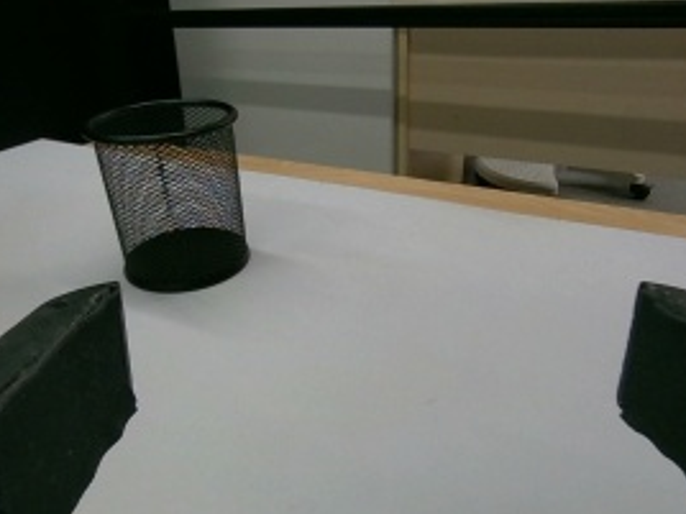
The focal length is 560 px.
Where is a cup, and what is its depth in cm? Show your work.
Location: (165, 139)
Edge pixels: (109, 200), (239, 190)
Apparent span = sqrt((239 - 109)^2 + (200 - 190)^2) = 130 px
Actual span ≈ 7.5 cm
Distance = focal length * actual span / apparent span = 560 * 7.5 / 130 = 32.3 cm
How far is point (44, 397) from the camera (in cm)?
7.1
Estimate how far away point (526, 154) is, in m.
1.435
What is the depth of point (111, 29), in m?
1.468
